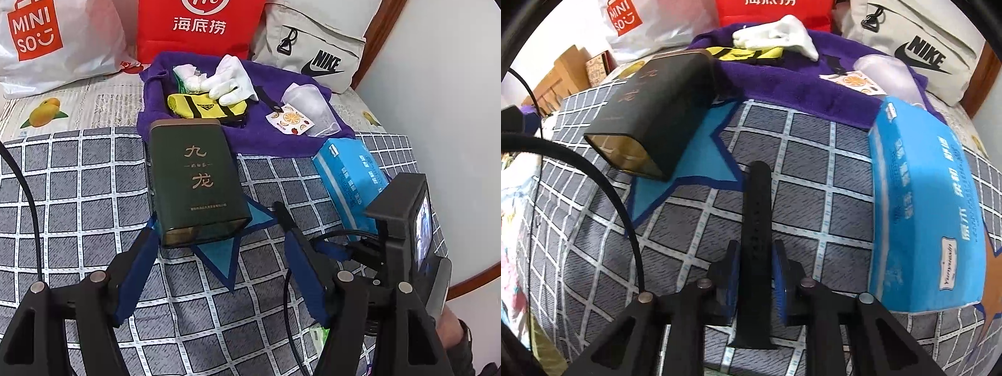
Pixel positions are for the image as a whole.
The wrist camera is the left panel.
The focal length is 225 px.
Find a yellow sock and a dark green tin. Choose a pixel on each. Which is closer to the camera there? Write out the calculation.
Yellow sock: at (207, 106), depth ≈ 31.7 cm
Dark green tin: at (197, 179), depth ≈ 19.6 cm
Depths: 19.6 < 31.7
Answer: dark green tin
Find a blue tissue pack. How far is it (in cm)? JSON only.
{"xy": [350, 179], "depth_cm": 26.6}
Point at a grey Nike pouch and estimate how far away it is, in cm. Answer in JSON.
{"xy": [309, 48], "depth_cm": 41.0}
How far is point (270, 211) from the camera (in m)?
0.27
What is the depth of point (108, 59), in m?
0.31
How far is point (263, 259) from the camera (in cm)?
22.9
